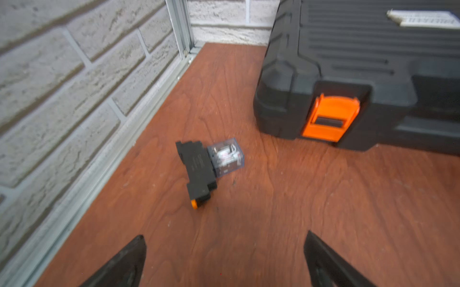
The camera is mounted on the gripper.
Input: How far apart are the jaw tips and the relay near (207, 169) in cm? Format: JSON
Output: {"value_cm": 7.8}
